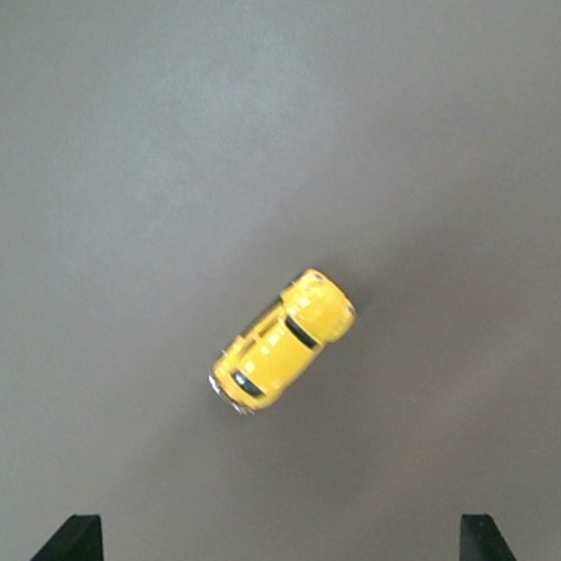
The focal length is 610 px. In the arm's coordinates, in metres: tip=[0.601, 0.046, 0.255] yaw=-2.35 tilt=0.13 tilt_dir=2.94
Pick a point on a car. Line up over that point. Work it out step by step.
Car: pixel (282, 341)
Spot straight below the gripper: (279, 324)
Error right in the image ≈ 0.002 m
Error up in the image ≈ -0.012 m
Image right, in the arm's axes = (cos(yaw), sin(yaw)) = (cos(-2.35), sin(-2.35)) = (-0.703, -0.711)
Image up, in the arm's axes = (-sin(yaw), cos(yaw)) = (0.711, -0.703)
Move = error right * image right + error up * image up = 0.002 * (-0.703, -0.711) + (-0.012) * (0.711, -0.703) = (-0.010, 0.007) m
New position = tip + move = (0.601, 0.046) + (-0.010, 0.007) = (0.591, 0.053) m
Length of the move = sqrt((-0.010)^2 + 0.007^2) = 0.012 m
Lined up already (within 0.02 m)? 0.012 < 0.02, so yes
